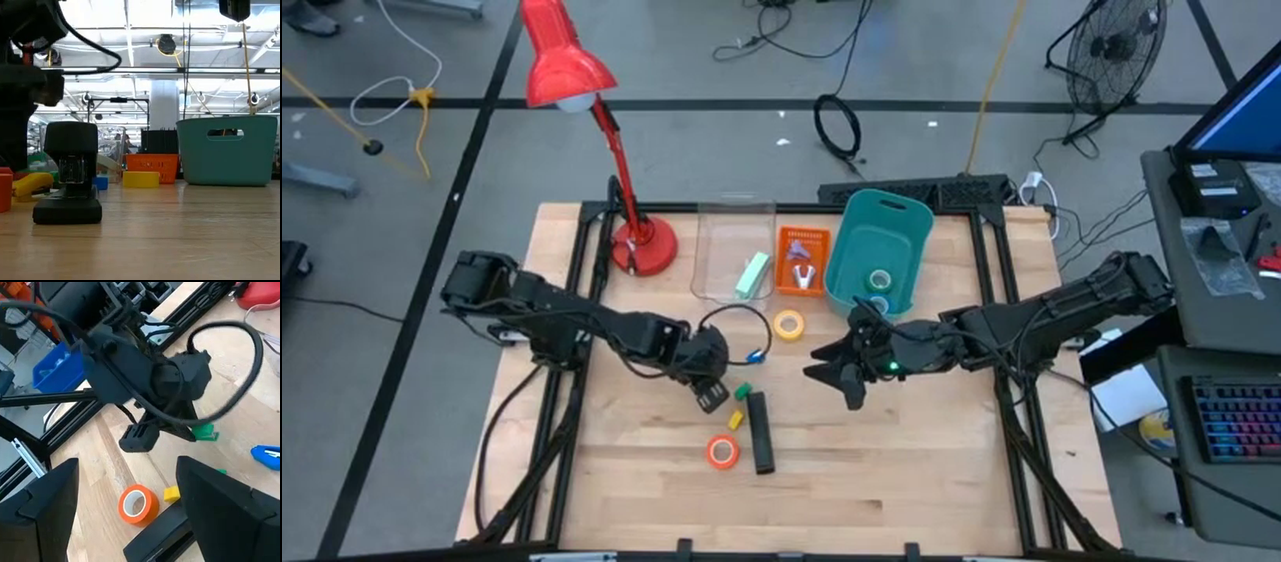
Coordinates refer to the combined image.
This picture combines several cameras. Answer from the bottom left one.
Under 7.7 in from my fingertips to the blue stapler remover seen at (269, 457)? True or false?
false

